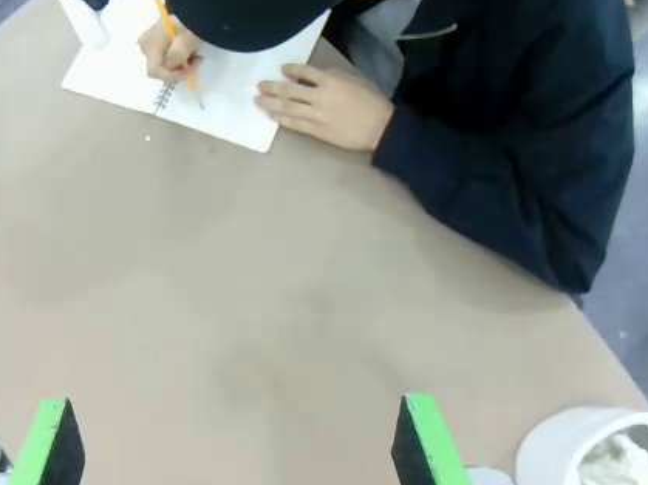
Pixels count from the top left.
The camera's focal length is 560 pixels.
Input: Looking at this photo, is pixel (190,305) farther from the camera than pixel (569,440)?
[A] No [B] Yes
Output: B
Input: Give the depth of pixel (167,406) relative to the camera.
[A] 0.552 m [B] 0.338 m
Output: A
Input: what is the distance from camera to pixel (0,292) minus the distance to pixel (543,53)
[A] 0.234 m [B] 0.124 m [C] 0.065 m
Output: B
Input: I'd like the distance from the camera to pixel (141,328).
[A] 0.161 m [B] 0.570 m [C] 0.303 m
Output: B
